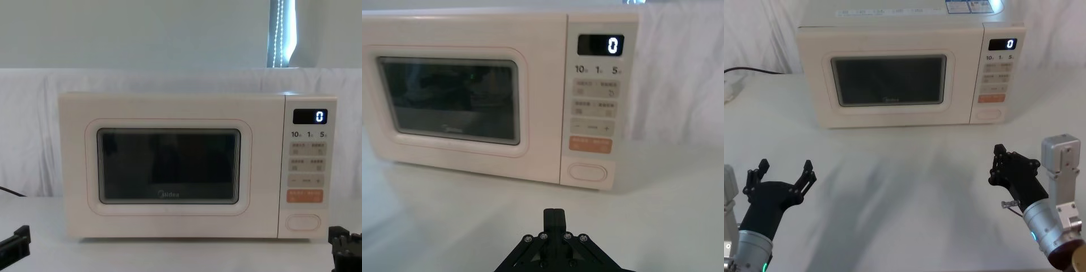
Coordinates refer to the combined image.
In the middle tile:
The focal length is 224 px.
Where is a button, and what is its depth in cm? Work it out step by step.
Position in the image: (587, 171)
Edges: (568, 171), (607, 173)
Size in pixels = sqrt((607 - 568)^2 + (173 - 171)^2) = 39 px
Physical size: about 5.7 cm
Depth = focal length * physical size / size in pixels = 224 * 5.7 / 39 = 32.7 cm
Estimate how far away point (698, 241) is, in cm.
27.4
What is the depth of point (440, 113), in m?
0.347
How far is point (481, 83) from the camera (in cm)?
31.2
